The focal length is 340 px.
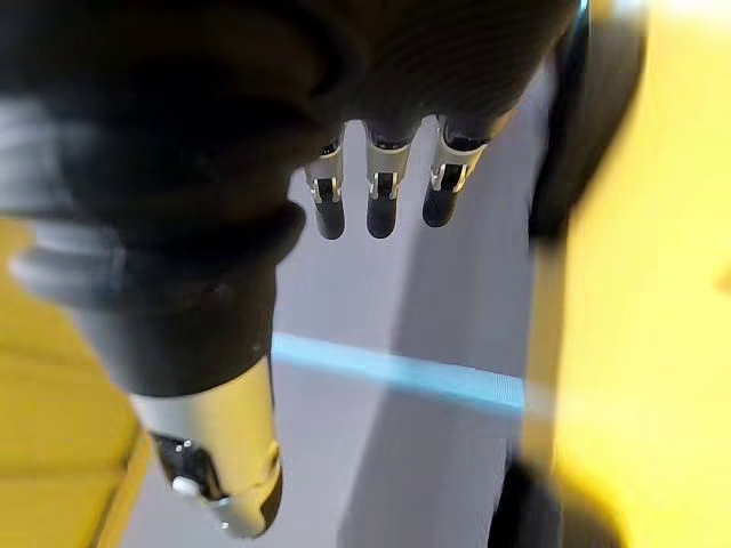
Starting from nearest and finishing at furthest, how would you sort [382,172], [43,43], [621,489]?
[43,43] → [382,172] → [621,489]

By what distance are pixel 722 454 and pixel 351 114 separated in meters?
0.31

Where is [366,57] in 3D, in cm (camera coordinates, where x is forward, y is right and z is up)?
(6.4, 0.2, 4.3)

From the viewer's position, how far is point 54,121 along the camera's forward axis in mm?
44

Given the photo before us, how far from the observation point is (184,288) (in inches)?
2.47

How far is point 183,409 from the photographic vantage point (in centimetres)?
9.9

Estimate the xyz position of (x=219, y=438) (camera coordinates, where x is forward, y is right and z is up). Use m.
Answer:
(0.163, -0.064, -0.071)

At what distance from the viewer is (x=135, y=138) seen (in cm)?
4.6

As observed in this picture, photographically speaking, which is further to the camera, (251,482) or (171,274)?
(251,482)

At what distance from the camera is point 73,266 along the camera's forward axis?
0.06 m

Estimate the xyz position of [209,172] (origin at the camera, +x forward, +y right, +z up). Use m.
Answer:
(0.050, -0.021, 0.017)

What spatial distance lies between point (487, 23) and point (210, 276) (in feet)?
0.24

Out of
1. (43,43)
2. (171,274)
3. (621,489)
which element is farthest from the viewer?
(621,489)

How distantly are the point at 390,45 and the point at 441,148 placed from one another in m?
0.06

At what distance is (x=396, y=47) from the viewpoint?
0.07 meters

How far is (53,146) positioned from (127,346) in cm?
4.1

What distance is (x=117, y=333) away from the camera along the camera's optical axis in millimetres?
68

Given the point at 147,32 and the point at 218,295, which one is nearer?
the point at 147,32

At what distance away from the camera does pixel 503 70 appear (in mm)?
75

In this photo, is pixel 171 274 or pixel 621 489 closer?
pixel 171 274

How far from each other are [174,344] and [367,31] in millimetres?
72

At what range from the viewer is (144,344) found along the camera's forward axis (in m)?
0.07
